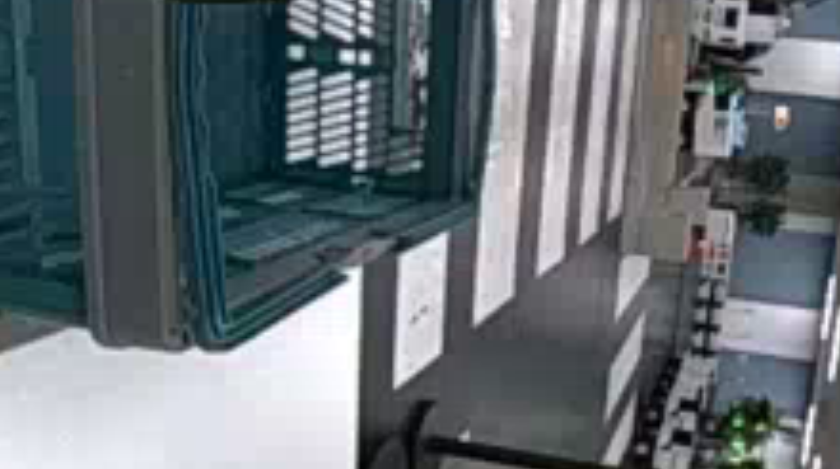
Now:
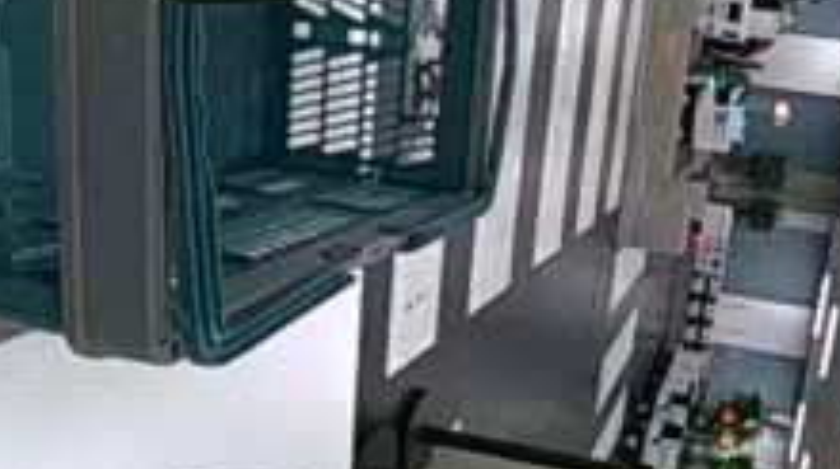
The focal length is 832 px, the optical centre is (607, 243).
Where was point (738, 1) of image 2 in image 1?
[734, 7]
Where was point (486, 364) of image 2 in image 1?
[493, 374]
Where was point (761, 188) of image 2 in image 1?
[764, 192]
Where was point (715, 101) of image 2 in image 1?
[715, 106]
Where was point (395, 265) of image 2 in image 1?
[399, 278]
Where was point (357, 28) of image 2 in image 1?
[346, 49]
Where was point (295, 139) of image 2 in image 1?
[293, 153]
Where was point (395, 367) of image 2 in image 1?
[402, 379]
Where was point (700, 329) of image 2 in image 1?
[708, 335]
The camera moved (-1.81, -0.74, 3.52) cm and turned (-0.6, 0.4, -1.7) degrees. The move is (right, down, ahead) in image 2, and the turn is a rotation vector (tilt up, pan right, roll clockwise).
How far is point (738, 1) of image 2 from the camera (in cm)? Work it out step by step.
Same point in image 1: (734, 7)
Lens distortion: small
Corrected for the turn = (734, 7) rotated by (0.6, -0.4, 1.7) degrees = (736, 2)
Parallax in x = 736 − 738 = -2 px, too small to triangulate
Estimated depth ≈ 893.5 cm
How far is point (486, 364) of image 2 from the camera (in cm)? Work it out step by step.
Same point in image 1: (493, 374)
Lens distortion: small
Corrected for the turn = (493, 374) rotated by (0.6, -0.4, 1.7) degrees = (484, 362)
Parallax in x = 484 − 486 = -2 px, too small to triangulate
Estimated depth ≈ 381.1 cm
